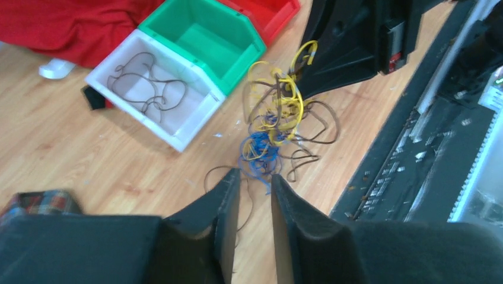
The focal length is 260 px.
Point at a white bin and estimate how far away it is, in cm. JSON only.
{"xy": [158, 64], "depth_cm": 47.5}
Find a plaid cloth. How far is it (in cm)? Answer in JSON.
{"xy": [51, 201], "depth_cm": 39.7}
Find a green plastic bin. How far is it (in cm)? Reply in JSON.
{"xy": [206, 32], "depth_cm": 51.1}
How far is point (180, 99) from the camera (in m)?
0.47
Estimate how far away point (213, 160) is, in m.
0.43
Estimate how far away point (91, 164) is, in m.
0.43
